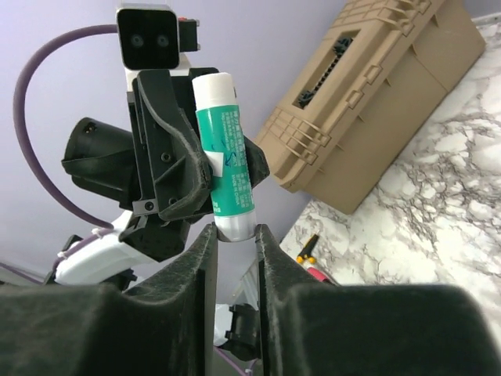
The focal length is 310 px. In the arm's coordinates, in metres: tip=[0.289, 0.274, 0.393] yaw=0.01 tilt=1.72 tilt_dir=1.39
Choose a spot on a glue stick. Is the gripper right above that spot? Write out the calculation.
Glue stick: at (218, 113)
Going straight down, the gripper lands: right of the image
Error right in the image ≈ 0.037 m (measured parallel to the ground, though from here the point appears left of the landing spot)
Error up in the image ≈ 0.014 m
Image right, in the arm's axes = (cos(yaw), sin(yaw)) = (cos(0.01), sin(0.01)) = (1.000, 0.010)
Image up, in the arm's axes = (-sin(yaw), cos(yaw)) = (-0.010, 1.000)
Move = error right × image right + error up × image up = 0.037 × (1.000, 0.010) + 0.014 × (-0.010, 1.000) = (0.037, 0.014) m
New position = tip + move = (0.289, 0.274) + (0.037, 0.014) = (0.326, 0.288) m
Distance to move = √(0.037² + 0.014²) = 0.040 m
Lined up (within 0.02 m)? 0.040 ≥ 0.02, so no
